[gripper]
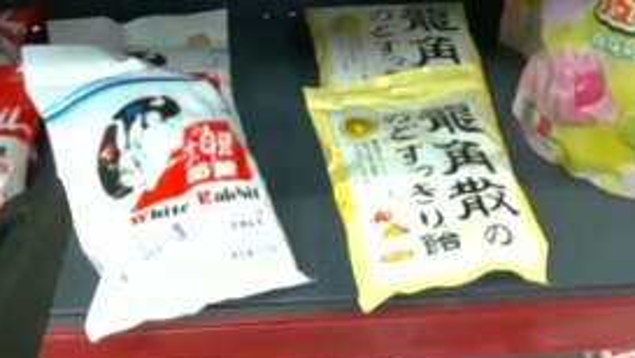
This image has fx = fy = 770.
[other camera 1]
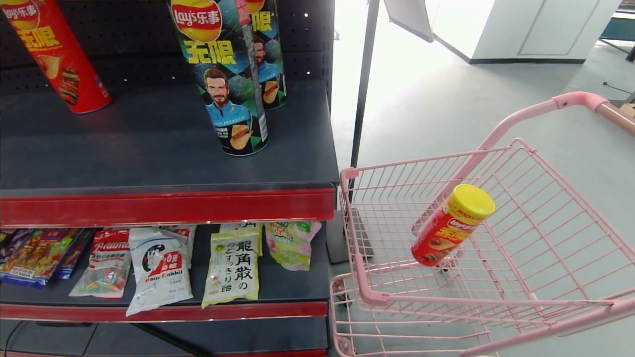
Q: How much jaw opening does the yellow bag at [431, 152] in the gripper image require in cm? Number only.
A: 11.8
